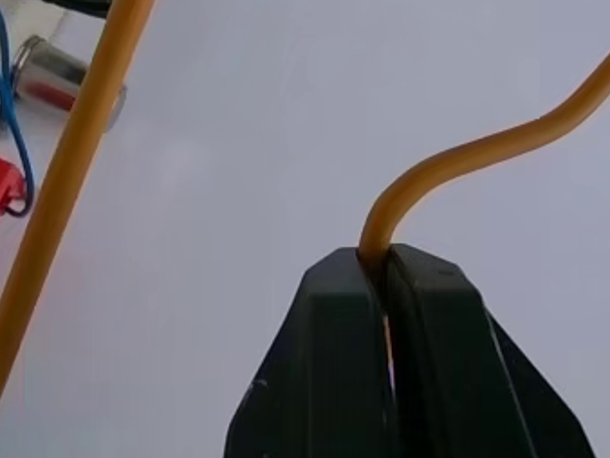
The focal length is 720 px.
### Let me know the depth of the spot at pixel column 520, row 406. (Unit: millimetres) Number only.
67

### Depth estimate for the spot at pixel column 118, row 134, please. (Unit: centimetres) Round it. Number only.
65

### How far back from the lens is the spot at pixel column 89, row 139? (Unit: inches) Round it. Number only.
3

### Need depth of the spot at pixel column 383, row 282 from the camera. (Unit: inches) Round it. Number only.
4

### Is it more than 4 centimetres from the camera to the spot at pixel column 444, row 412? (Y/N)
Y.

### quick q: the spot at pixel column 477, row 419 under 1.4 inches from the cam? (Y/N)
N.

